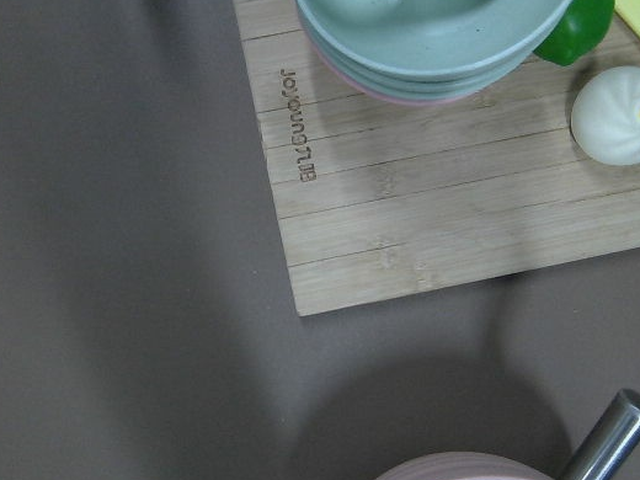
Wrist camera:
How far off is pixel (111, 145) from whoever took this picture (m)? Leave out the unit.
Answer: 0.369
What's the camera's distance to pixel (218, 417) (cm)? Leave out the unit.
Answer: 38.6
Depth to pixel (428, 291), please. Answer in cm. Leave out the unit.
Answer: 38.0
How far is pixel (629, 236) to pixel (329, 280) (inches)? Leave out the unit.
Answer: 7.8
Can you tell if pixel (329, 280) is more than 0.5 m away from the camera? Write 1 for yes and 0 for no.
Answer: 0
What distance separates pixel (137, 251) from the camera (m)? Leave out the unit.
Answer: 0.376
